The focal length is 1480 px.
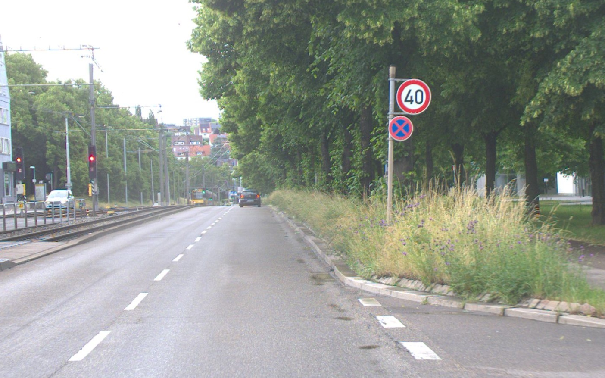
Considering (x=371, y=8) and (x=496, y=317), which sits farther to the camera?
(x=371, y=8)

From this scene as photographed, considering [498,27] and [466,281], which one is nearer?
[466,281]

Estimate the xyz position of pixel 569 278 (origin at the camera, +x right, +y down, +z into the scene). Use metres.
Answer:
(3.34, 1.11, 18.55)

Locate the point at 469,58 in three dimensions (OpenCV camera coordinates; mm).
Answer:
(3808, -2964, 33907)

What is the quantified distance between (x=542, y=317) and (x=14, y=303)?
288 inches

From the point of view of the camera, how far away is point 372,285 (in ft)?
74.1

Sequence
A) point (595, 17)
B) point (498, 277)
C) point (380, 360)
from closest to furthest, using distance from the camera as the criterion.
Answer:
point (380, 360) → point (498, 277) → point (595, 17)

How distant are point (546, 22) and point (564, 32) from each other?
47 cm

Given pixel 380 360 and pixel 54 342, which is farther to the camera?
pixel 54 342

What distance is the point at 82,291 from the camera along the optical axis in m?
22.1

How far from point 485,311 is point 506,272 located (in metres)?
0.60

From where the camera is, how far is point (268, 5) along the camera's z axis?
3230cm

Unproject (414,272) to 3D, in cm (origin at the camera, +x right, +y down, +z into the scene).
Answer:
(165, 122, 2172)

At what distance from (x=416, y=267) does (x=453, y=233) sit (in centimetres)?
86

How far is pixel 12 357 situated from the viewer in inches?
535

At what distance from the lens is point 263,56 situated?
42.3 metres

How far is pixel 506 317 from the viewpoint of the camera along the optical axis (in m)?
18.0

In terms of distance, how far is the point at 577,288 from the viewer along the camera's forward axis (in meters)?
18.0

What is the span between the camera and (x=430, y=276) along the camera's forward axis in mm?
21039

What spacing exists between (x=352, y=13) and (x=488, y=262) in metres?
9.82

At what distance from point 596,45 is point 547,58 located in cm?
564

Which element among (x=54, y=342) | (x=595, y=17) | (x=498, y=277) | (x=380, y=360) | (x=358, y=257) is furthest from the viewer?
(x=595, y=17)

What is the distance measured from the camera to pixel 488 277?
19292 mm
